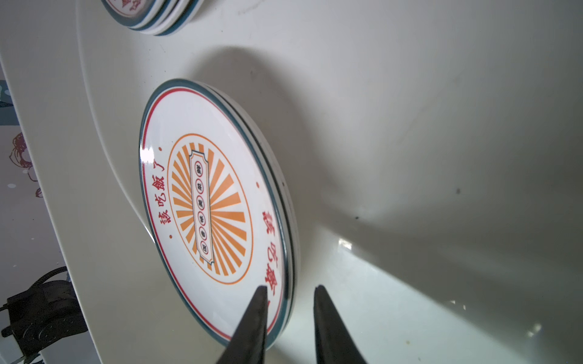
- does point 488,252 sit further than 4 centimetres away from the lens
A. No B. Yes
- B
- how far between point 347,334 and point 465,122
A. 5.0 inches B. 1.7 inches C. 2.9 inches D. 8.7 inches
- C
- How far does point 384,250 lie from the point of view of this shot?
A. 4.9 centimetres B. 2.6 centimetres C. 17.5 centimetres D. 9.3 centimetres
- D
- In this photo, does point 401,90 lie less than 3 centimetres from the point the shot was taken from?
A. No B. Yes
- A
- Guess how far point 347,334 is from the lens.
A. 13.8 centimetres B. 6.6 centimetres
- B
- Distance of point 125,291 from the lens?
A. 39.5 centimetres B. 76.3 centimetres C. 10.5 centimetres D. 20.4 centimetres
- D
